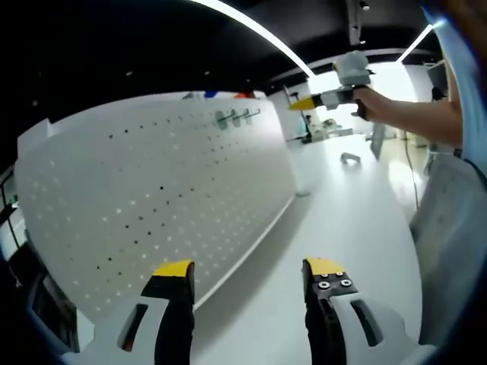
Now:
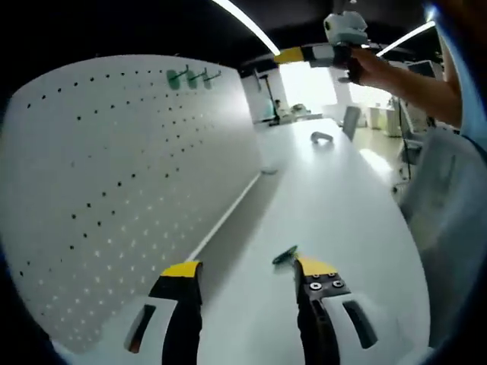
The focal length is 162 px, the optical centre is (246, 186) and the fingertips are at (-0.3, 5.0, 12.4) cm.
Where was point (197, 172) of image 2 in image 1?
[238, 195]
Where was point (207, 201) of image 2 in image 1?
[246, 220]
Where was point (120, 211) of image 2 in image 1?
[168, 224]
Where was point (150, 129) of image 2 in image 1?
[197, 156]
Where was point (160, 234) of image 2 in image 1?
[201, 245]
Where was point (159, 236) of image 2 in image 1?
[200, 246]
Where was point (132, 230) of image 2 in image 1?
[177, 240]
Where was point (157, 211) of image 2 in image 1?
[199, 226]
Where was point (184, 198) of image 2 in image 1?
[223, 216]
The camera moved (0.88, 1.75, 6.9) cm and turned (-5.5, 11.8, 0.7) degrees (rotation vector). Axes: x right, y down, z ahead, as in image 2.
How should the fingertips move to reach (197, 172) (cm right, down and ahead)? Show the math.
Same point in image 1: (238, 195)
Lens distortion: too large to triangulate
Depth by eye ≈ 29.2 cm
Right of the camera ≈ -9.1 cm
Down from the camera ≈ -2.6 cm
From the fingertips = (right, down, depth) - fingertips = (-9.1, -2.6, 29.2) - (-0.3, 5.0, 12.4) = (-8.8, -7.6, 16.8) cm
Between the fingers? no
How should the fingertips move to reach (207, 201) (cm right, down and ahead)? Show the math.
Same point in image 1: (246, 220)
Lens distortion: too large to triangulate
Depth by eye ≈ 31.5 cm
Right of the camera = (x - centre x) * depth / focal length = (207 - 246) * 31.5 / 162 = -7.6 cm
Down from the camera = (y - centre y) * depth / focal length = (201 - 186) * 31.5 / 162 = 2.9 cm
From the fingertips = (right, down, depth) - fingertips = (-7.6, 2.9, 31.5) - (-0.3, 5.0, 12.4) = (-7.3, -2.1, 19.1) cm
Between the fingers? no
